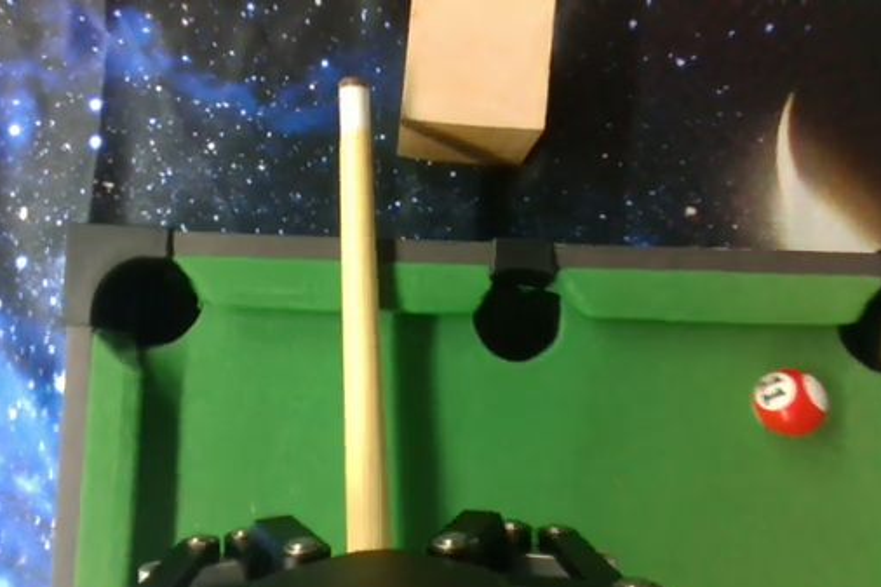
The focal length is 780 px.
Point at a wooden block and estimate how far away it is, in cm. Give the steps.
Location: (481, 40)
Edge pixels: (406, 73), (547, 85)
Size in pixels = √((547 - 406)² + (85 - 73)²) = 142 px
Actual size ≈ 5.6 cm
Depth = focal length × actual size / size in pixels = 780 × 5.6 / 142 = 30.8 cm
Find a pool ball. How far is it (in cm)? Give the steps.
Location: (791, 398)
Edge pixels: (790, 370), (790, 436)
Size in pixels = 436 - 370 = 66 px
Actual size ≈ 2.4 cm
Depth = focal length × actual size / size in pixels = 780 × 2.4 / 66 = 28.4 cm
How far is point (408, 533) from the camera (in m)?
0.307
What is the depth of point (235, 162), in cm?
37.1
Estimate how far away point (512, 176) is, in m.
0.372
